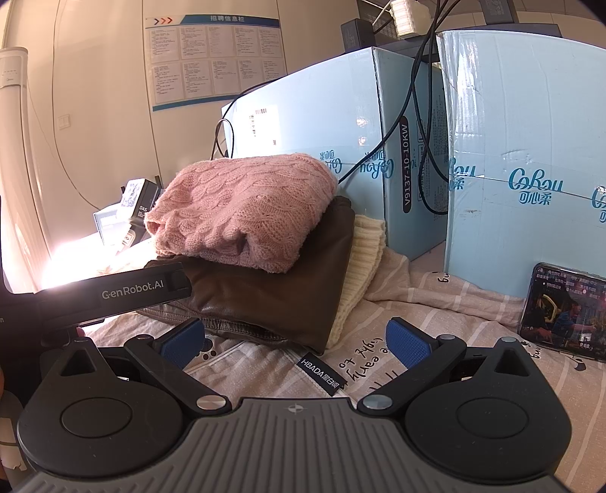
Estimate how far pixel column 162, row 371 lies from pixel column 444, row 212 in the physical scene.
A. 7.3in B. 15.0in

B. 15.0in

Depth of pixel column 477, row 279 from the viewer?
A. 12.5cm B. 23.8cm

B. 23.8cm

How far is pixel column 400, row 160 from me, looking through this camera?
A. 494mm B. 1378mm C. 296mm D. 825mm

C. 296mm

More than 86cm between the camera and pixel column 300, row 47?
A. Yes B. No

A. Yes

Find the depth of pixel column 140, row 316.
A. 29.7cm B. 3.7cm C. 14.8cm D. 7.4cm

A. 29.7cm

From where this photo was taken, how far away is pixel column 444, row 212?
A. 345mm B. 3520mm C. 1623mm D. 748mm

A. 345mm

